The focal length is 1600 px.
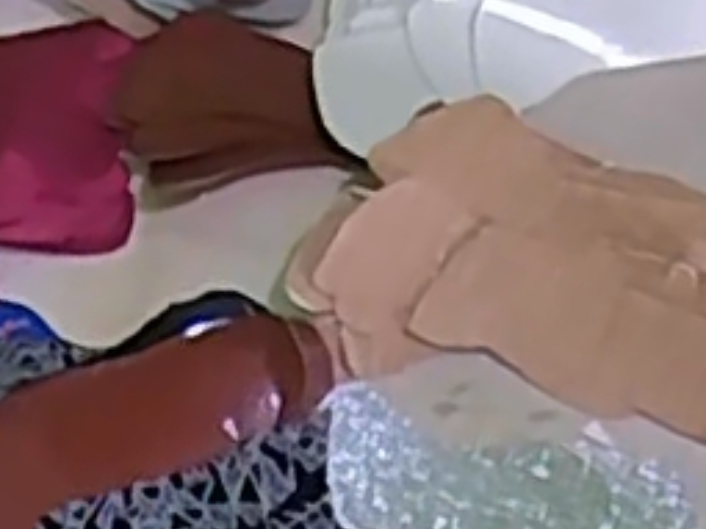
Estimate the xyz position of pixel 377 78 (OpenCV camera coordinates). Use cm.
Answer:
(1.3, -9.8, 85.6)

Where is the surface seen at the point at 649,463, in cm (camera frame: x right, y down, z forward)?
(13.4, 9.1, 74.5)

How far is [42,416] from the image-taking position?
2.327 ft

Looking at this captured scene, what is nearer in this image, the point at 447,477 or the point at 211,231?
the point at 447,477

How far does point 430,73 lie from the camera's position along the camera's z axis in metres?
0.861

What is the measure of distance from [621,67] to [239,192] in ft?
0.713

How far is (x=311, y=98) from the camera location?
2.768 feet

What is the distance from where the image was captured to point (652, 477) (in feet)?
2.428

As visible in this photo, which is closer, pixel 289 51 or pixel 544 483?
pixel 544 483

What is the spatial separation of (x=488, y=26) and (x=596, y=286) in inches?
6.42

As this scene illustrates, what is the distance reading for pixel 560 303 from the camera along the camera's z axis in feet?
2.577

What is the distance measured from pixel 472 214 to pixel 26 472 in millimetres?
253

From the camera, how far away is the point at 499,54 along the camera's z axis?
0.862 meters

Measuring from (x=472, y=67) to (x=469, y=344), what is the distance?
0.160 m

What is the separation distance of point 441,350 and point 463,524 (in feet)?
0.318

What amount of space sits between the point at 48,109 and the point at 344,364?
8.28 inches

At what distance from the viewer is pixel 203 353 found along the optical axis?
0.723 meters

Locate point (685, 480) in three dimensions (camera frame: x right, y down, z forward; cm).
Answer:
(15.0, 9.8, 74.3)

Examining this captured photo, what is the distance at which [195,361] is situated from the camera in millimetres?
725

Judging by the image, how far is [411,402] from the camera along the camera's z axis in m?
0.773

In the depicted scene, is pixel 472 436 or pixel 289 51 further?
pixel 289 51
